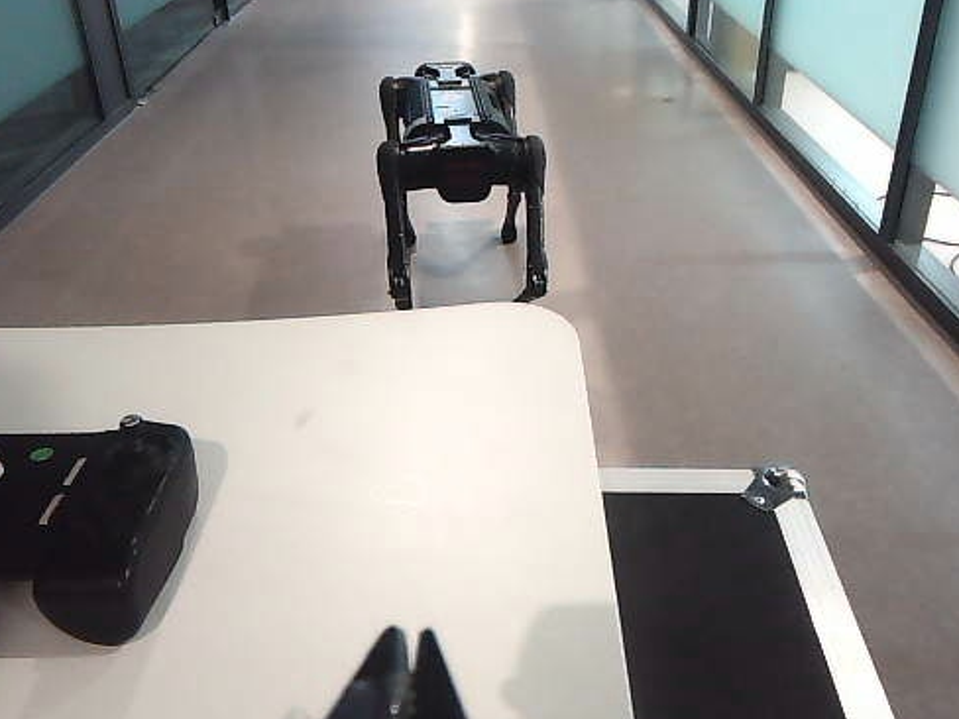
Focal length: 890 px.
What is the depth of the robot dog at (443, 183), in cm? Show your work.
True size: about 29.3 cm
Edges: (382, 187), (543, 179)
Size in pixels = sqrt((543 - 382)^2 + (187 - 179)^2) = 161 px
Depth = focal length * true size / size in pixels = 890 * 29.3 / 161 = 162.0 cm
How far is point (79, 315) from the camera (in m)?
1.975
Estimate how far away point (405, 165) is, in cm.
161.2
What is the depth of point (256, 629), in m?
0.368
